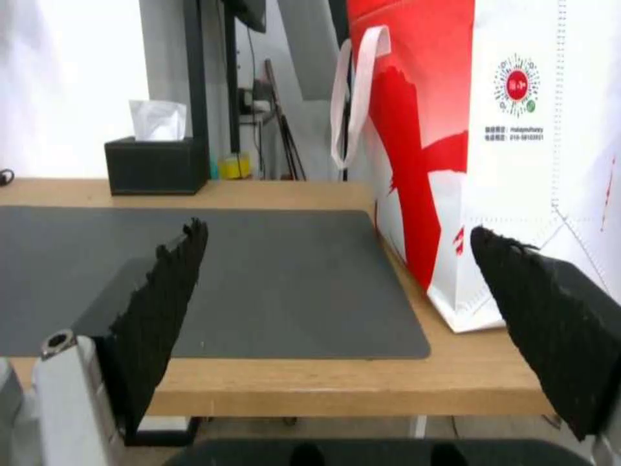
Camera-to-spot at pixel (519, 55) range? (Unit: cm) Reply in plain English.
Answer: The distance from the camera to the spot at pixel (519, 55) is 29.9 cm.
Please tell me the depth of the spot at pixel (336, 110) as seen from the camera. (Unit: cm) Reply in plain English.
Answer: The depth of the spot at pixel (336, 110) is 45.0 cm.
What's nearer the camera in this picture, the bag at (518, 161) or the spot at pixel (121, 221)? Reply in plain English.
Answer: Of the bag at (518, 161) and the spot at pixel (121, 221), the one in front from the camera's view is the bag at (518, 161).
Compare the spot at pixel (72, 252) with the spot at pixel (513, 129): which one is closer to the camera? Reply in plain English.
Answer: Comparing the spot at pixel (72, 252) with the spot at pixel (513, 129), the nearer to the camera is the spot at pixel (513, 129).
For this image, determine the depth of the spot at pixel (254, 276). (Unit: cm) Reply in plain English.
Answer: The z-distance from the camera to the spot at pixel (254, 276) is 44.1 cm.
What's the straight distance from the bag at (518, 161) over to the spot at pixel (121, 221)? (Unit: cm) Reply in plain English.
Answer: Taking depth into account, the bag at (518, 161) and the spot at pixel (121, 221) are 64.5 cm apart.
